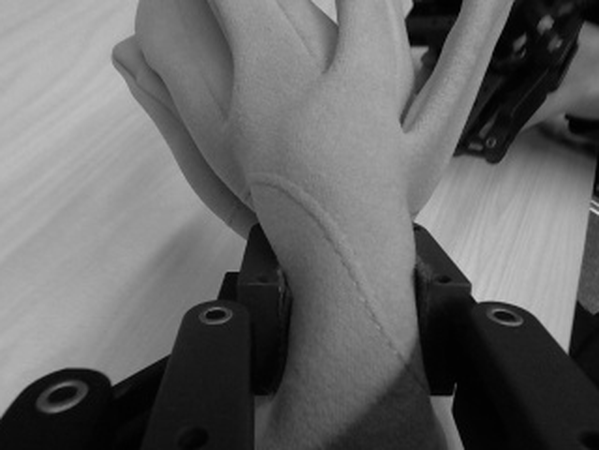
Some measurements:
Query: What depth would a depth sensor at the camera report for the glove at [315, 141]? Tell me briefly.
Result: 3.4 in or so.
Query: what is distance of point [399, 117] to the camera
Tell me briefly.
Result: Somewhere near 4.0 in.
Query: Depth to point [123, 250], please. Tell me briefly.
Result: Roughly 8.3 in from the viewpoint.
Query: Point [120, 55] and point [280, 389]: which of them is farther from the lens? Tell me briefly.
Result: Point [120, 55].
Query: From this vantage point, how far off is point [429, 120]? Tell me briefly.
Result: 4.0 in, roughly.
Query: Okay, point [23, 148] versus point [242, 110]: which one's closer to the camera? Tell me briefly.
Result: Should be point [242, 110].
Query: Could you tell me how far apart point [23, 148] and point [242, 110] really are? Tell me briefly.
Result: About 7.6 in apart.
